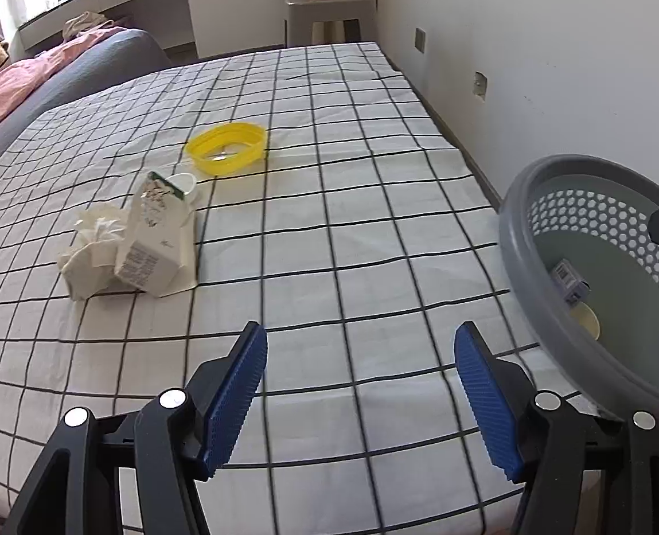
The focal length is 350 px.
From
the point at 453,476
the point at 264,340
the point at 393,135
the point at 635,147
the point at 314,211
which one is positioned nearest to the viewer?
the point at 264,340

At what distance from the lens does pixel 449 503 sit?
13.0 centimetres

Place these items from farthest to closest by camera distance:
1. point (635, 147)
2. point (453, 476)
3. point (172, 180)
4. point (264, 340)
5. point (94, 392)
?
point (635, 147) → point (172, 180) → point (94, 392) → point (453, 476) → point (264, 340)

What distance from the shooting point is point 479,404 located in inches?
3.50

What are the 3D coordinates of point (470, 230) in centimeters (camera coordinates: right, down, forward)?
(10.0, -2.6, 23.6)

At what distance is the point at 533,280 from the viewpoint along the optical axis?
0.179 m

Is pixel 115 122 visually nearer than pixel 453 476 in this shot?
No

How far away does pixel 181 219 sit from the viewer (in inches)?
9.50

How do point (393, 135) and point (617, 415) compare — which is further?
point (393, 135)

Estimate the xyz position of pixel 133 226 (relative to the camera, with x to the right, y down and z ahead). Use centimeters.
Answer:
(-13.0, -2.5, 20.6)

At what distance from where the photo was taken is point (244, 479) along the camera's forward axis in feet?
0.474

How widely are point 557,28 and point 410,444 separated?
72.5 centimetres

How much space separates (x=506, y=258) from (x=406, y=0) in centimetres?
144.3

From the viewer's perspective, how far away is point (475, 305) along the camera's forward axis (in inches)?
7.72

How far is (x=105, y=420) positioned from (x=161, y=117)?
43.2 centimetres

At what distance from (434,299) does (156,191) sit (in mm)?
206

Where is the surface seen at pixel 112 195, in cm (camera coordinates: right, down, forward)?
(-21.7, -6.8, 29.7)

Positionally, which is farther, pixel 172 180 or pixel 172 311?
pixel 172 180

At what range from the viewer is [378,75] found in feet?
1.377

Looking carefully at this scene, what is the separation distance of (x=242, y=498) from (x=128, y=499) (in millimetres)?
66

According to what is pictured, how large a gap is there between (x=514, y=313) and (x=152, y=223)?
0.772 feet

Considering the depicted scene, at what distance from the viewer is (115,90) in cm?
51.3

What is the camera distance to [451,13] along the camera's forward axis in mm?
823
